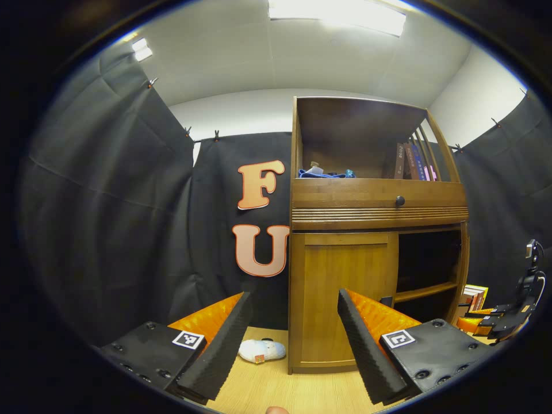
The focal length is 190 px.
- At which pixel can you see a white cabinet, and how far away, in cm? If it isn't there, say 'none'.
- none
